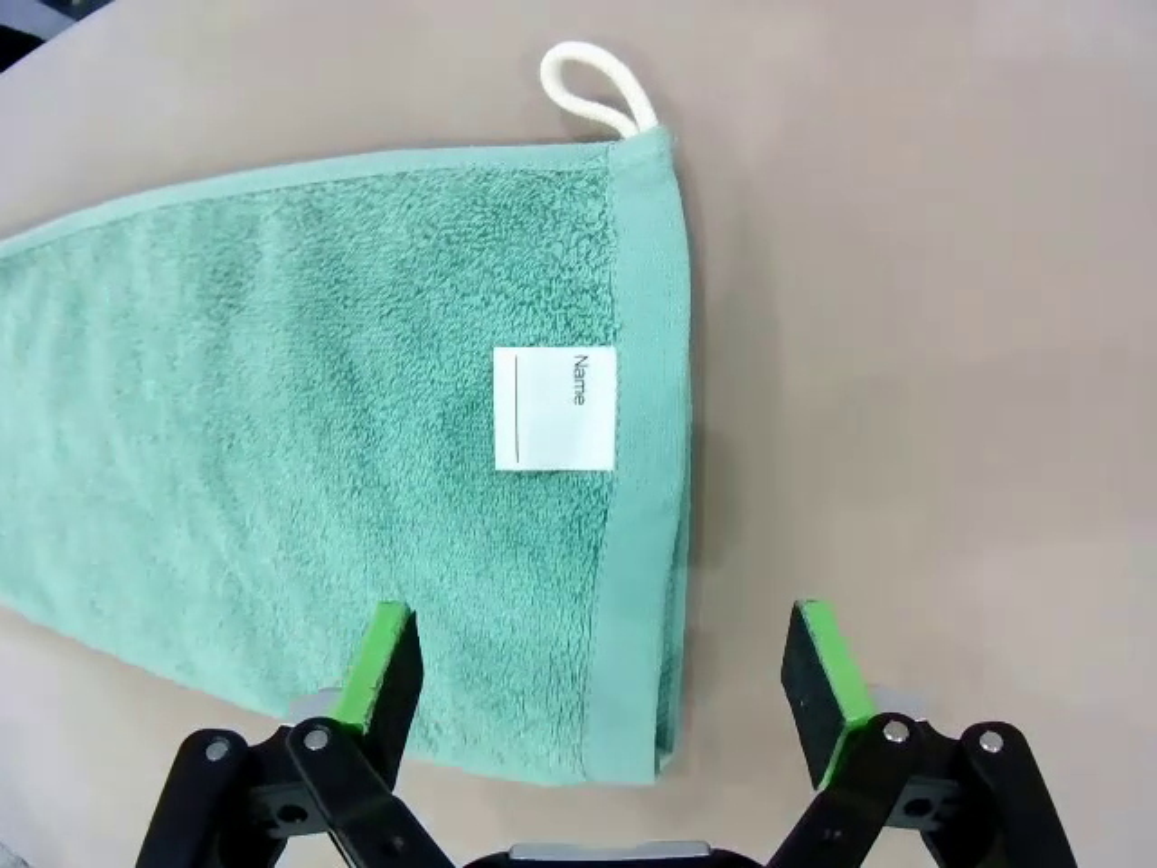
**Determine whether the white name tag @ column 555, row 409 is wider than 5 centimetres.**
no

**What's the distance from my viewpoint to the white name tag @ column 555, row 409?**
17.1 centimetres

